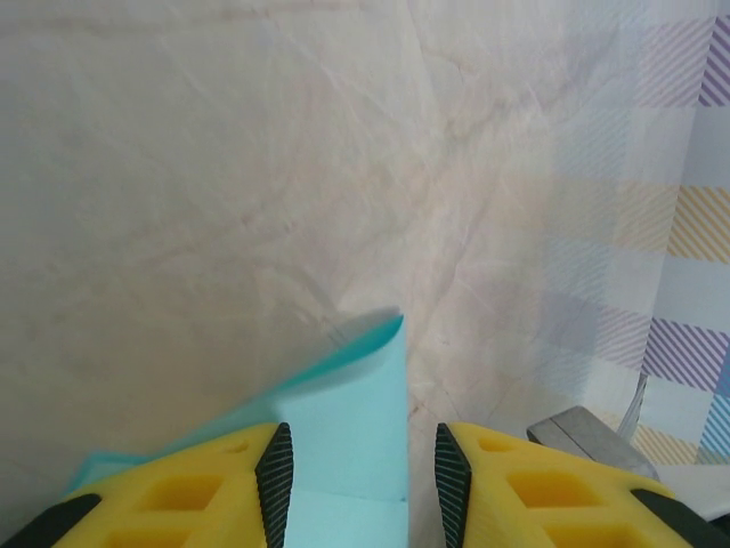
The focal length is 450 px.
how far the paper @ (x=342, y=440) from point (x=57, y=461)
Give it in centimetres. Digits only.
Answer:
6.6
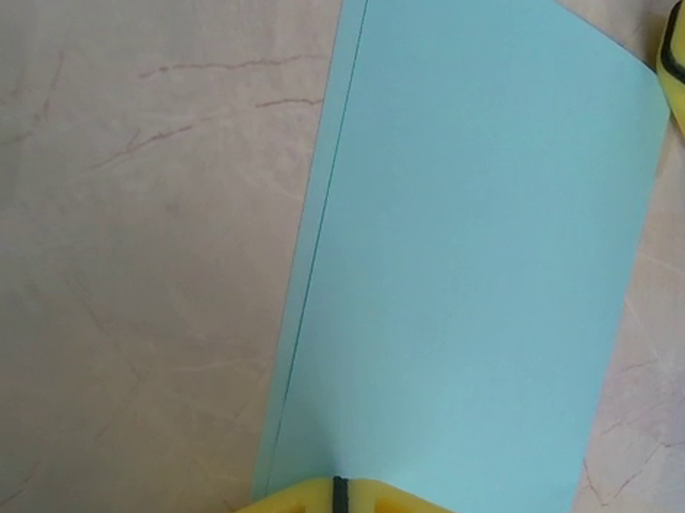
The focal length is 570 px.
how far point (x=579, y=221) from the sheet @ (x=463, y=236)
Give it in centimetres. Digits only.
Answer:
3.8
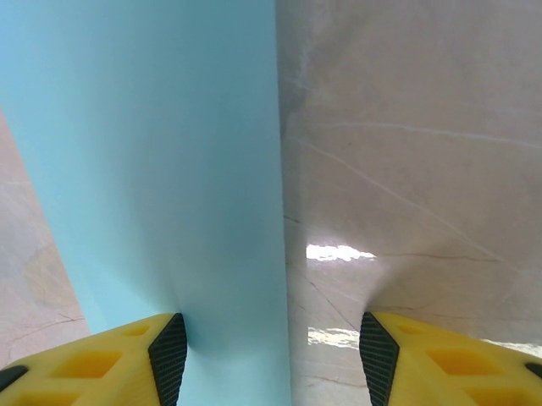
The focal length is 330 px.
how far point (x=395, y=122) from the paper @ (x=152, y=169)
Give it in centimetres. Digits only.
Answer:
6.1
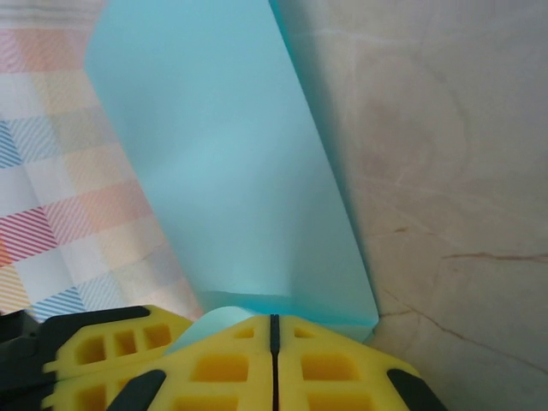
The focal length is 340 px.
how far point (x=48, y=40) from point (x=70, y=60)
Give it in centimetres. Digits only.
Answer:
3.9
